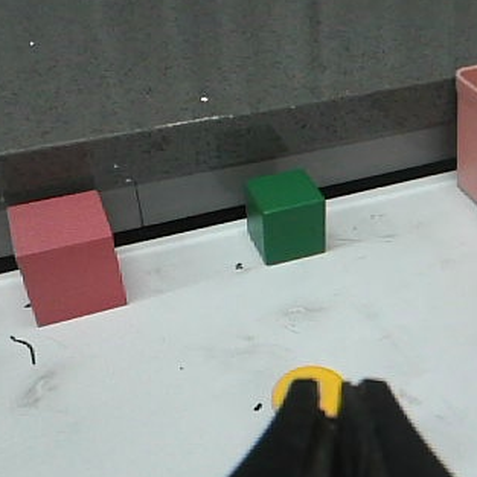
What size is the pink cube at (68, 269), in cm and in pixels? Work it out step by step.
True size ≈ 8.2 cm
Endpoints: (53, 198), (79, 316)
Apparent size = √((79 − 53)² + (316 − 198)²) = 121 px
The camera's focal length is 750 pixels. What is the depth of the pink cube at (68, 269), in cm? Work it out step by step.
Depth = focal length × true size / apparent size = 750 × 8.2 / 121 = 50.8 cm
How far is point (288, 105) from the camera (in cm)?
56.4
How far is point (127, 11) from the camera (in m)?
0.708
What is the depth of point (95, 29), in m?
0.672
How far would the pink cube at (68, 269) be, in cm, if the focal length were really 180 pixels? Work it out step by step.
Depth = focal length × true size / apparent size = 180 × 8.2 / 121 = 12.2 cm
